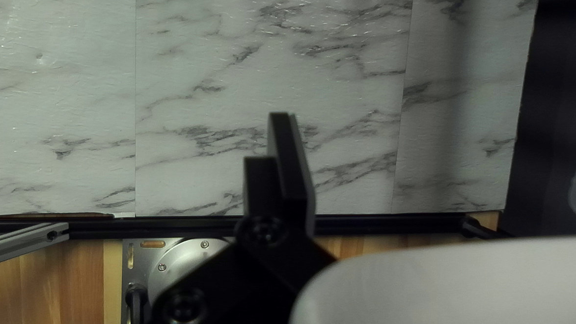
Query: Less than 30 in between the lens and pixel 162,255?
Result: Yes.
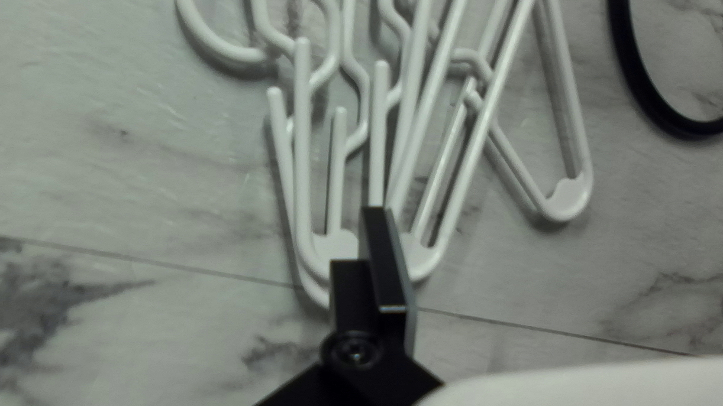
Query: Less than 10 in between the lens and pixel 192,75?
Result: Yes.
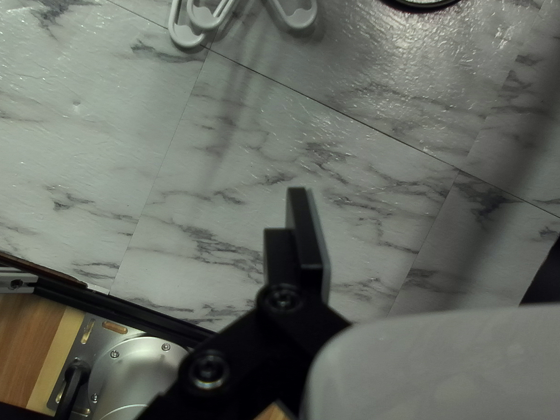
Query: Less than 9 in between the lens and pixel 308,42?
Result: No.
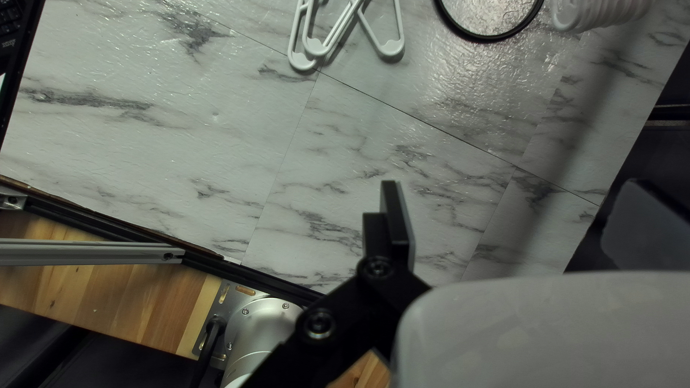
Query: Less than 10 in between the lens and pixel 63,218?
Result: No.
